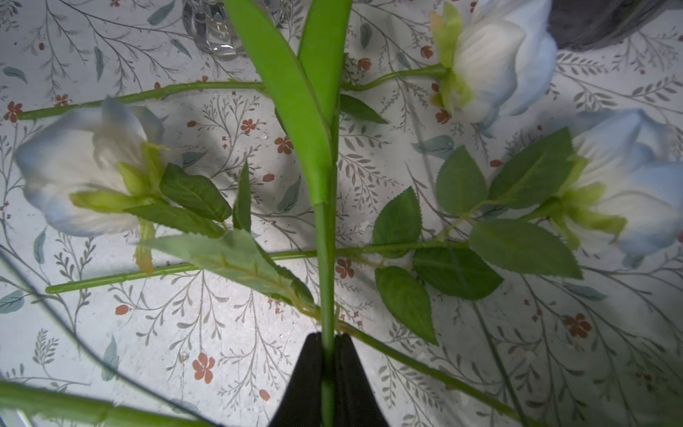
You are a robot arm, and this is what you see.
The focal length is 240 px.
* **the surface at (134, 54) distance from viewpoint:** 218 mm.
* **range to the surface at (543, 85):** 136 mm.
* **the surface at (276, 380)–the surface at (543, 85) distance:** 242 mm.
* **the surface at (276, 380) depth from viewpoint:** 169 mm.
